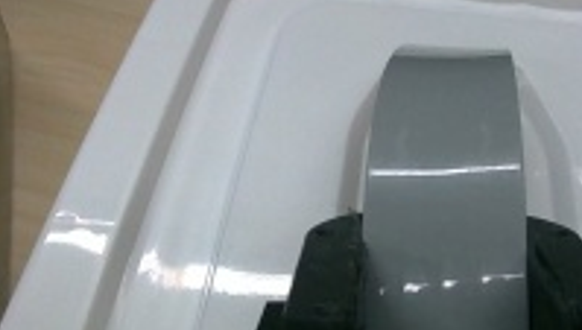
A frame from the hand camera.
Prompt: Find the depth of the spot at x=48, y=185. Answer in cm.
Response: 27.6

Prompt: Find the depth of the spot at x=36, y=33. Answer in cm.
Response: 33.6

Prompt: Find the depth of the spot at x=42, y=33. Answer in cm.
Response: 33.6

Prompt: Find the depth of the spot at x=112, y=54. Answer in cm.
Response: 32.6

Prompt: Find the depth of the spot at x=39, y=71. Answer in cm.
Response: 32.0

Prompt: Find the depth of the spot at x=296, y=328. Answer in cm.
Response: 7.4

